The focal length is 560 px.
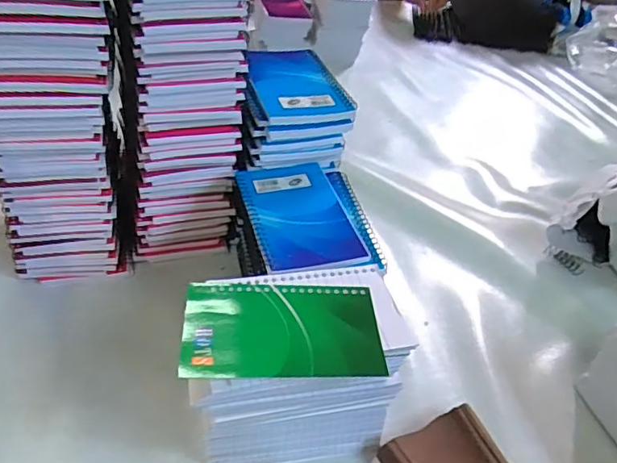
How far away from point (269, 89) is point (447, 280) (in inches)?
10.52

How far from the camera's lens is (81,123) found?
44.5 cm

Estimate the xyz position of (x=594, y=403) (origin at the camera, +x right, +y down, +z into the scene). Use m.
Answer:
(0.238, 0.144, 0.475)

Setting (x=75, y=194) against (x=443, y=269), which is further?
(x=443, y=269)

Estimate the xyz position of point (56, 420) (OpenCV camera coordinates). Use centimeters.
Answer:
(-19.5, 14.6, 42.9)

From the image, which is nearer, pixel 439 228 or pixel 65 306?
pixel 65 306

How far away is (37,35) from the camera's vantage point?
38.7 cm

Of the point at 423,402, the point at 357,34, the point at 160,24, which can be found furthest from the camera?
the point at 357,34

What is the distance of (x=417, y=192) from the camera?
0.703 m

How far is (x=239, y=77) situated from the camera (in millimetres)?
471

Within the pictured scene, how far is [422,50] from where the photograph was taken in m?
1.078

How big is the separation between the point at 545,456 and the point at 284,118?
348mm

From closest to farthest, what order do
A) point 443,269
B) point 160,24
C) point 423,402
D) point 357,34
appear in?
point 160,24 < point 423,402 < point 443,269 < point 357,34

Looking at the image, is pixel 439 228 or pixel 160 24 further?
pixel 439 228

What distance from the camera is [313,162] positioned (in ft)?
1.730

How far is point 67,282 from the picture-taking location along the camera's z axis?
53.8 centimetres

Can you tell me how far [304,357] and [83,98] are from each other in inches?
10.27

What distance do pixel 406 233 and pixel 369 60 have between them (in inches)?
20.14

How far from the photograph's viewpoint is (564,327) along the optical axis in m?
0.560

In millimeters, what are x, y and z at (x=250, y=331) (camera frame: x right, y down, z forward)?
(-39, 66, 371)

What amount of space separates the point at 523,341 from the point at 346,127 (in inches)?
10.34

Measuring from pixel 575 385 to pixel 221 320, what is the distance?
331mm

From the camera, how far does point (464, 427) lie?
1.447 feet
